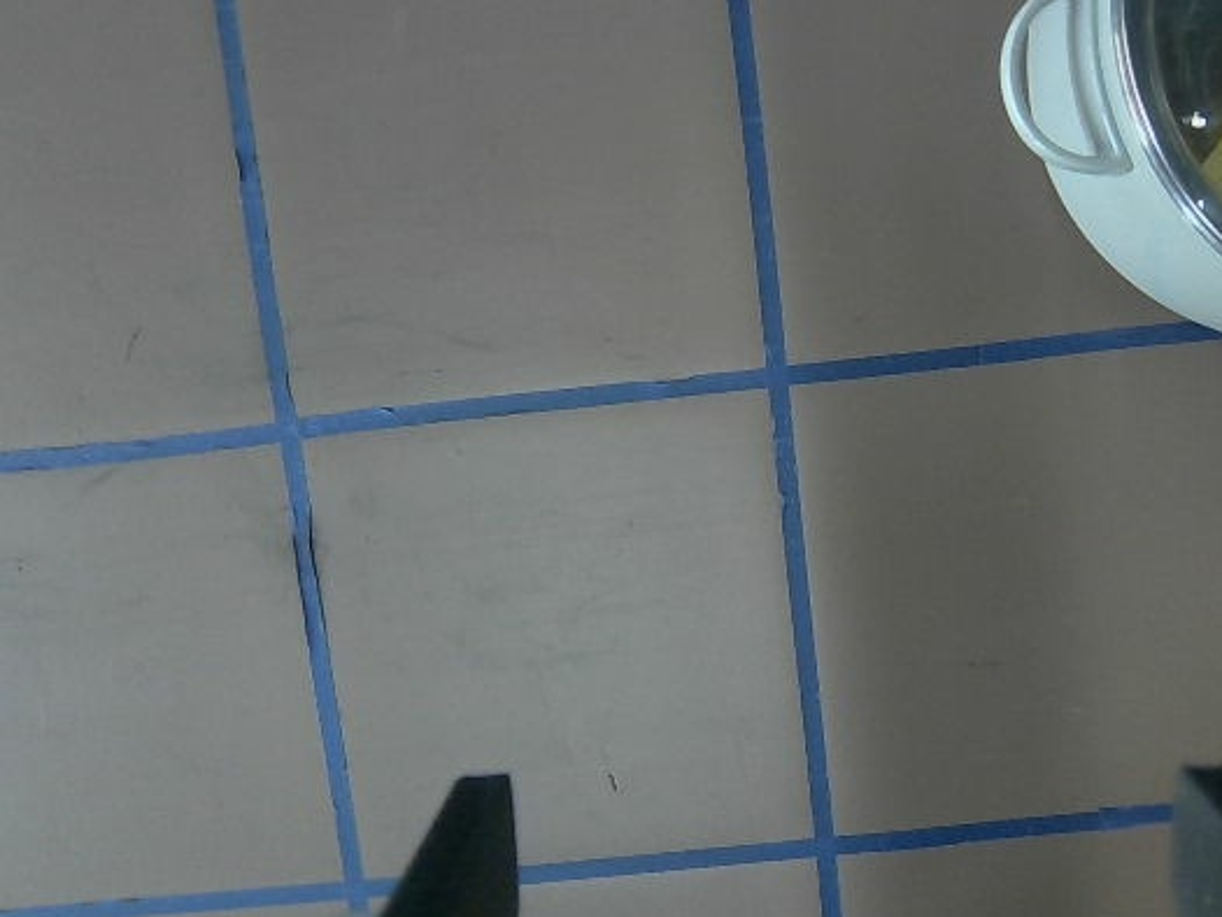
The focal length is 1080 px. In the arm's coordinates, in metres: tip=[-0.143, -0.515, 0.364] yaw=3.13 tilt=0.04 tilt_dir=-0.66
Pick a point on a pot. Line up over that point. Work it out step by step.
Pot: pixel (1164, 240)
Spot straight below the gripper: (799, 464)
Error right in the picture: about 0.136 m
Error up in the picture: about 0.099 m
Picture right, in the arm's axes = (cos(yaw), sin(yaw)) = (cos(3.13), sin(3.13)) = (-1.000, 0.012)
Picture up, in the arm's axes = (-sin(yaw), cos(yaw)) = (-0.012, -1.000)
Move = error right * picture right + error up * picture up = 0.136 * (-1.000, 0.012) + 0.099 * (-0.012, -1.000) = (-0.137, -0.097) m
Target = tip + move = (-0.143, -0.515) + (-0.137, -0.097) = (-0.280, -0.612) m
Distance to move = sqrt((-0.137)^2 + (-0.097)^2) = 0.168 m
Lined up to begin with (within 0.02 m)? 0.168 >= 0.02, so no
